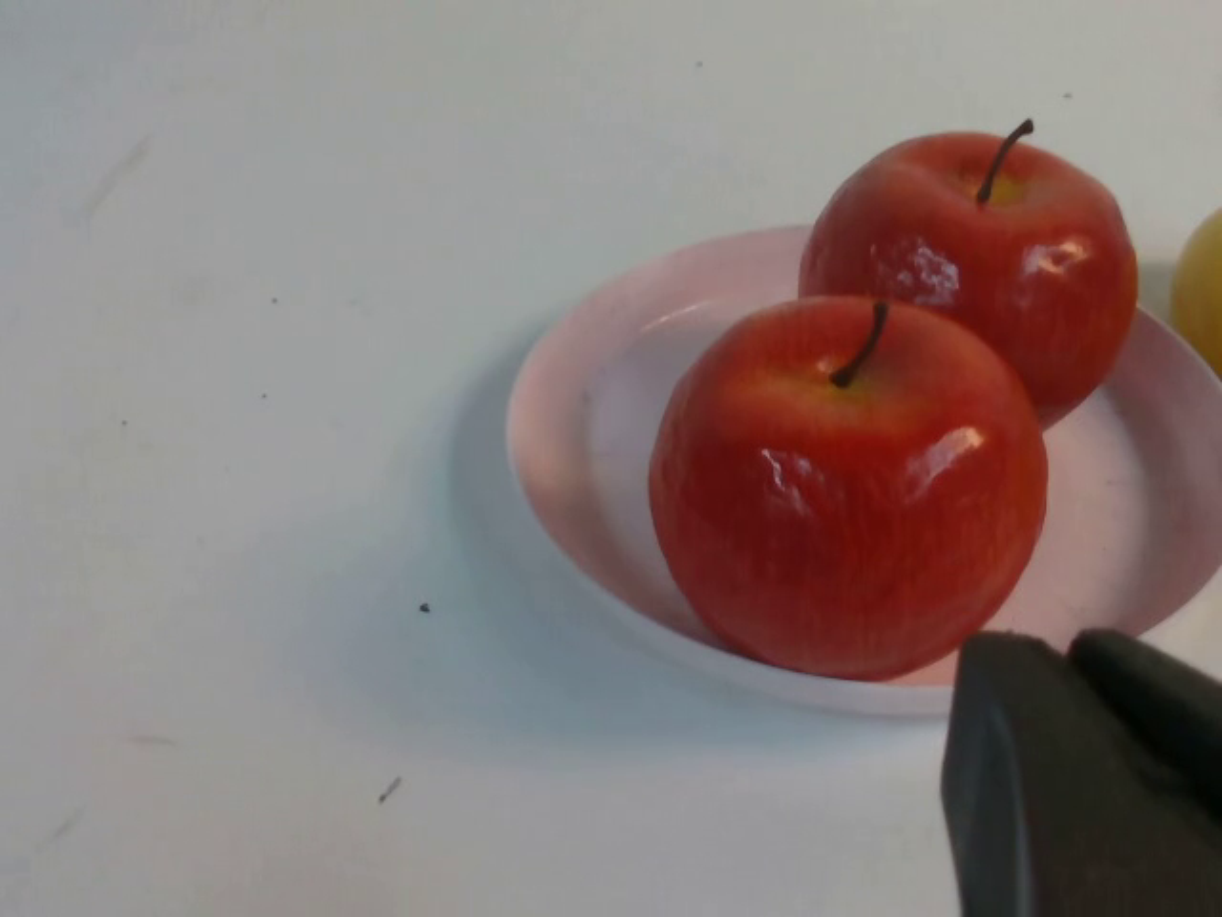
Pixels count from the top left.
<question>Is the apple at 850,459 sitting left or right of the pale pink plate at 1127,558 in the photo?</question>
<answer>left</answer>
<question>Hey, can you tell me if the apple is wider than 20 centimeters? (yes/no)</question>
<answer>No.</answer>
